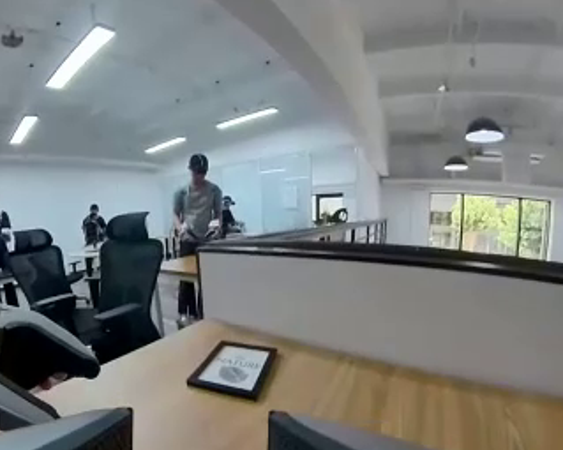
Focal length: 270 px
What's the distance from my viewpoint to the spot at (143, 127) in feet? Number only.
19.4

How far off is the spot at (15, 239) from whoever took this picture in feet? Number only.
4.2

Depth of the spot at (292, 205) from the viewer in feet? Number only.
18.2

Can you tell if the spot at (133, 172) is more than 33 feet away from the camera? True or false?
false

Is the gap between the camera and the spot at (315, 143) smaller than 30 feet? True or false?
true

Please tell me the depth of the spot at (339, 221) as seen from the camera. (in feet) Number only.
10.1

